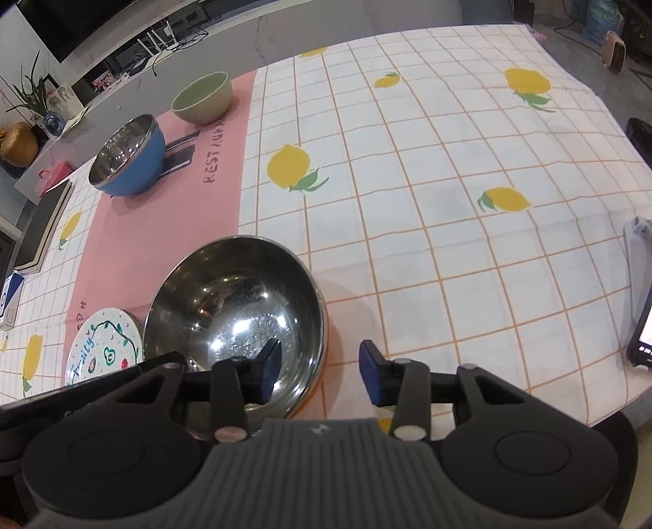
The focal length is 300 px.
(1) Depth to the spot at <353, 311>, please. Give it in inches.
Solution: 8.9 in.
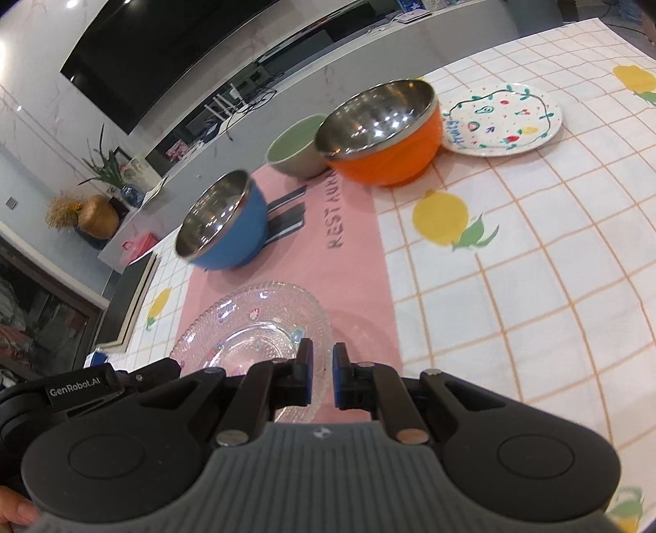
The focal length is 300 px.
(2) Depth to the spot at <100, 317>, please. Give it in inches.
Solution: 82.0 in.
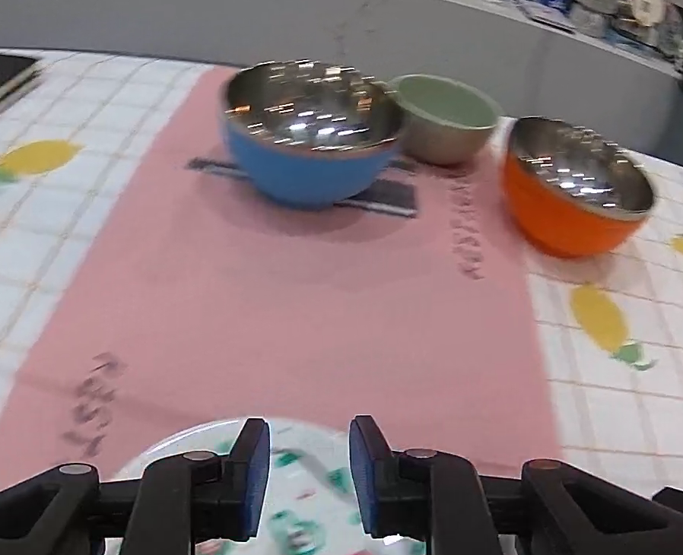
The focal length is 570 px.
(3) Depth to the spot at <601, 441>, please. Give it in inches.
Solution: 11.6 in.
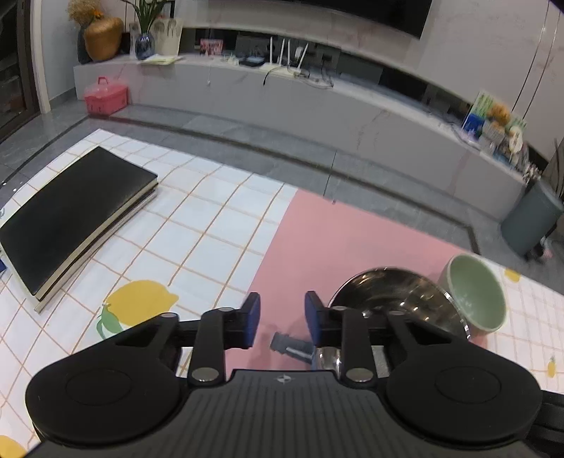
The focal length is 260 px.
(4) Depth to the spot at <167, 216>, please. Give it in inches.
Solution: 11.1 in.
